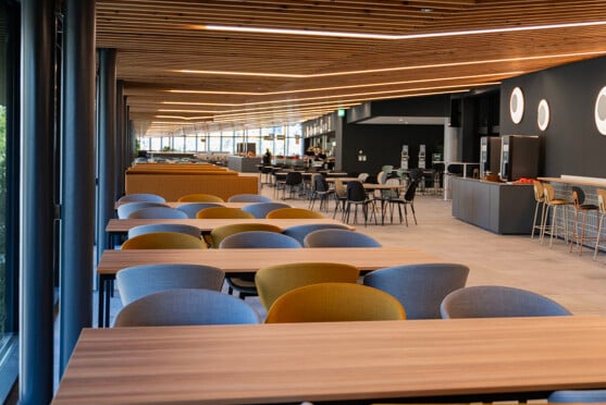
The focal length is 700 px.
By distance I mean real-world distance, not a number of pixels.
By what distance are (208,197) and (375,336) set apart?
603cm

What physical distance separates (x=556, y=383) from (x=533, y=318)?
731 mm

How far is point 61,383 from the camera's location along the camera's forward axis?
1.90m

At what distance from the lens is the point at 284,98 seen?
675 inches

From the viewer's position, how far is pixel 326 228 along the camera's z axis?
556 centimetres

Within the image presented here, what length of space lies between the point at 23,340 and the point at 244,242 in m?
1.42

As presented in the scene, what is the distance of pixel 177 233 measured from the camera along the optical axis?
4.53 m

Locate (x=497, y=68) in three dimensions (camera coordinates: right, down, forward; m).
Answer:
(3.31, -2.28, 11.75)

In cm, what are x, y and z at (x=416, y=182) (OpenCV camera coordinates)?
(223, -40, 1380)

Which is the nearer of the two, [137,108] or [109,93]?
[109,93]

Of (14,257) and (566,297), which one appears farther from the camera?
(566,297)

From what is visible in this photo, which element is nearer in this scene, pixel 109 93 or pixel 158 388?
pixel 158 388

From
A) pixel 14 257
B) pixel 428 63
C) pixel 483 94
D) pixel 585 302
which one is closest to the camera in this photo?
pixel 14 257

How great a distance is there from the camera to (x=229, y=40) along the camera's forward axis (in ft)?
25.0

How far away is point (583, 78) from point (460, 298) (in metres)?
9.69

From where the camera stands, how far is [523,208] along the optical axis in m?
11.9

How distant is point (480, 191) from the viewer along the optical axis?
502 inches

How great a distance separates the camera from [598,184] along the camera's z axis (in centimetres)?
981

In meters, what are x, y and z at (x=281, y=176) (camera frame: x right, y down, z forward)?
(-0.68, -0.81, 21.96)

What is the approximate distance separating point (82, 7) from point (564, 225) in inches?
356

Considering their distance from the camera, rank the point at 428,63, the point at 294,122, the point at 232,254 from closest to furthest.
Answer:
the point at 232,254
the point at 428,63
the point at 294,122

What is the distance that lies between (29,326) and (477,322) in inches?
106

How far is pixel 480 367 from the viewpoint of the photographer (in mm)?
2063
